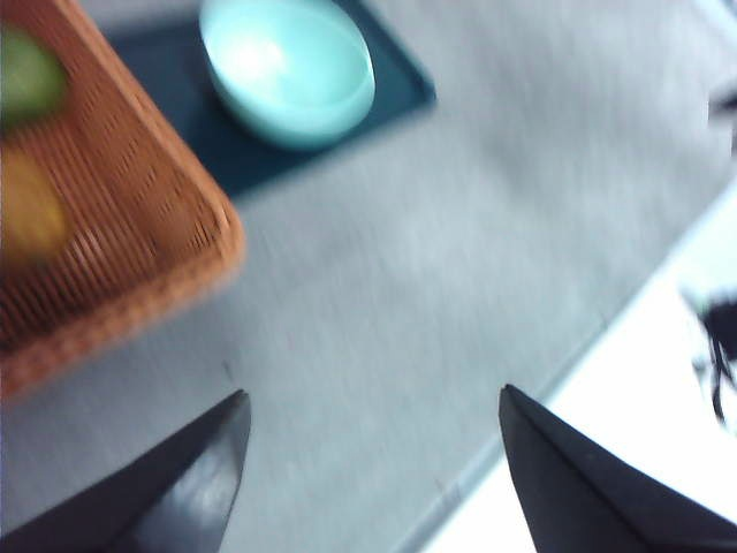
The green oval fruit near [35, 77] sits, compared with the woven brown wicker basket near [157, 236], to the left in the photo.
the on-screen vertical direction for getting the woven brown wicker basket near [157, 236] to the green oval fruit near [35, 77] is up
